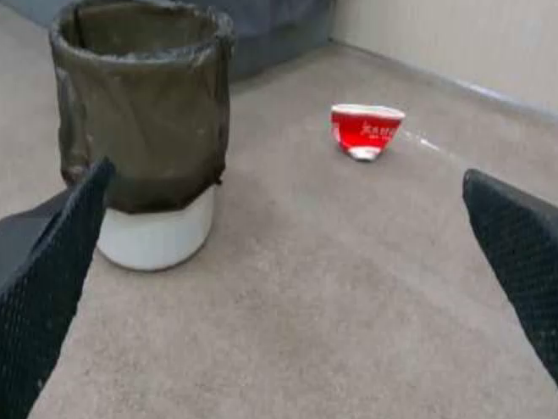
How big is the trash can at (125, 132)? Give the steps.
Physical size ≈ 23.1 cm
Edge pixels: (59, 129), (227, 138)
Size in pixels = √((227 - 59)² + (138 - 129)²) = 168 px
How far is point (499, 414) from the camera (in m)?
0.495
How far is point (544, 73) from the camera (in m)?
1.220
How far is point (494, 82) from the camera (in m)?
1.308
